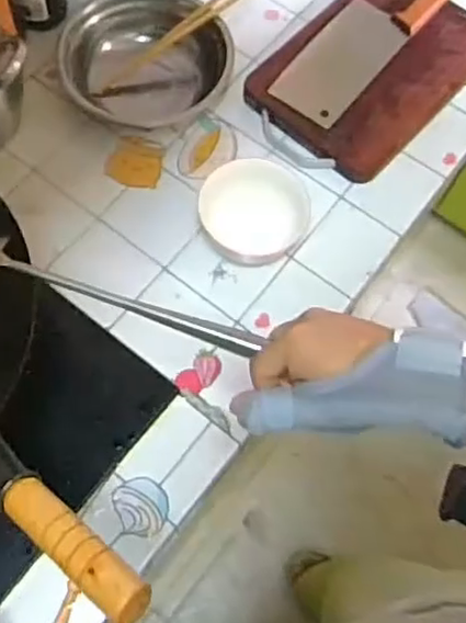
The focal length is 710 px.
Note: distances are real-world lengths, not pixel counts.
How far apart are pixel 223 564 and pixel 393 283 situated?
27.58 inches

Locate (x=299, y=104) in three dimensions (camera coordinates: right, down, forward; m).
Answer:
(0.078, -0.242, 0.821)

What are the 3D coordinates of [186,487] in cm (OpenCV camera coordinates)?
(-4.4, 16.6, 68.3)

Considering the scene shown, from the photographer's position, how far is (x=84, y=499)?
665 millimetres

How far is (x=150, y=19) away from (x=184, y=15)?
0.133 feet

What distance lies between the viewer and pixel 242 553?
4.565ft

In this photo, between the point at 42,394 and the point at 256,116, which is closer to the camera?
the point at 42,394

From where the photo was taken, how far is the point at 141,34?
2.688 ft

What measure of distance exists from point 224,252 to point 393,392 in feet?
1.156

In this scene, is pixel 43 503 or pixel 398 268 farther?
pixel 398 268

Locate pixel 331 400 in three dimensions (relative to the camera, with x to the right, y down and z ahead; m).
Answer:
(0.062, 0.056, 0.456)

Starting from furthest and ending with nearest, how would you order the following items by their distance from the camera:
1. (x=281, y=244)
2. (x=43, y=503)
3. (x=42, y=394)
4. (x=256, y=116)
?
(x=256, y=116) → (x=281, y=244) → (x=42, y=394) → (x=43, y=503)

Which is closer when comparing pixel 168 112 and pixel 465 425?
pixel 465 425

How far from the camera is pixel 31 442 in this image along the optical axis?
66.5cm

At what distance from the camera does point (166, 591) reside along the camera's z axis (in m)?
1.347

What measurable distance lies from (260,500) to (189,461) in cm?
76.4

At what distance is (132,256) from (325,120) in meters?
0.275

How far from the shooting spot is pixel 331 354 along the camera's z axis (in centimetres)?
46.6

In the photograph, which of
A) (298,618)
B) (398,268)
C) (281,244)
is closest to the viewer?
(281,244)

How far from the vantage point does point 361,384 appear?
17.74 inches

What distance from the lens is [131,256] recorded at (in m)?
0.765

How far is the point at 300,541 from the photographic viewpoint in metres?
1.407

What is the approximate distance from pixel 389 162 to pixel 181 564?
2.923 ft
